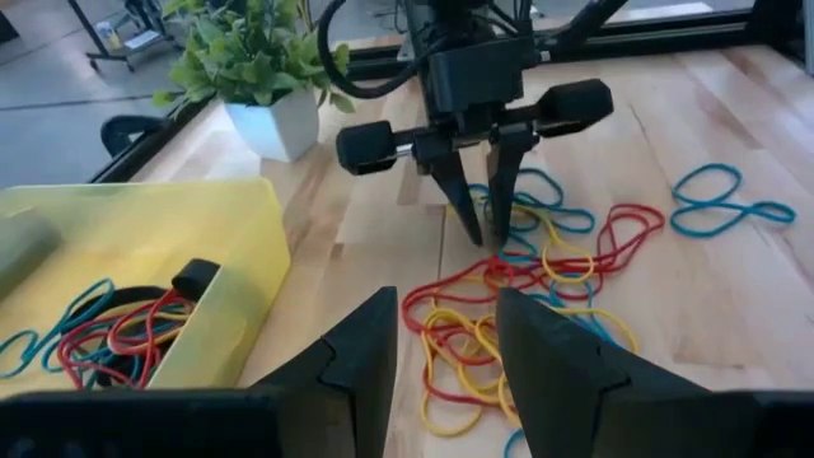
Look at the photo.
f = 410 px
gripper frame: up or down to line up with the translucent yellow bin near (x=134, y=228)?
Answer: In the gripper frame, pointing straight at the translucent yellow bin near (x=134, y=228) requires the gripper to move down.
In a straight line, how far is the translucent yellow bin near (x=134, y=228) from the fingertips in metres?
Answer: The straight-line distance between the gripper tips and the translucent yellow bin near (x=134, y=228) is 0.338 metres.
